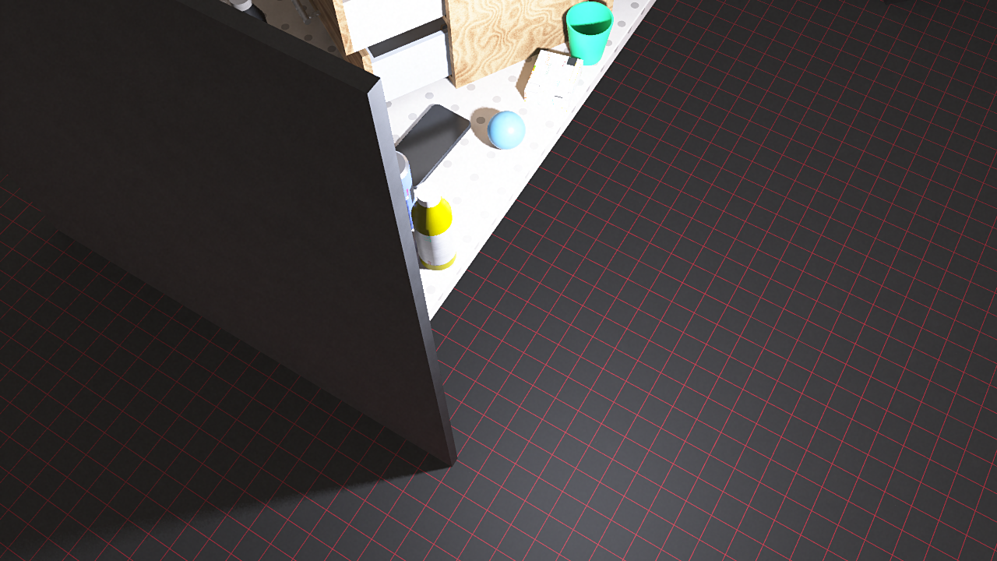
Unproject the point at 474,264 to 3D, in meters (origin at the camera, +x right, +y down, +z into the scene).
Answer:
(-0.052, -0.035, 1.954)

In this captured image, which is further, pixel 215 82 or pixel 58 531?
pixel 58 531

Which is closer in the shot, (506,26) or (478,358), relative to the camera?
(506,26)

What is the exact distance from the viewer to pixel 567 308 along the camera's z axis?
1900 mm

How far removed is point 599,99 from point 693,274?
519 mm

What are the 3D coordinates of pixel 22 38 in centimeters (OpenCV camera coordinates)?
(-59.5, -30.3, 110.8)

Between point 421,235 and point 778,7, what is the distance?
1.553m

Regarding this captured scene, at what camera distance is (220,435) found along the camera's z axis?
178.1 centimetres

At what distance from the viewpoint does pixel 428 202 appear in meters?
1.090

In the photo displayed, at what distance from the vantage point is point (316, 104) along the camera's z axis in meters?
0.813

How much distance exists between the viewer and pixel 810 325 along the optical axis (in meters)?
1.871

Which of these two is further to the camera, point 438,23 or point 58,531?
point 58,531

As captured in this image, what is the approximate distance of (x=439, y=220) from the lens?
3.678 feet

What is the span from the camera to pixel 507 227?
199.6 centimetres

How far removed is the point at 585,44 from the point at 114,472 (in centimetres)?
122.5

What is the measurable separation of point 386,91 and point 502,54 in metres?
0.188

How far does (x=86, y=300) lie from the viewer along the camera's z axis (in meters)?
1.929
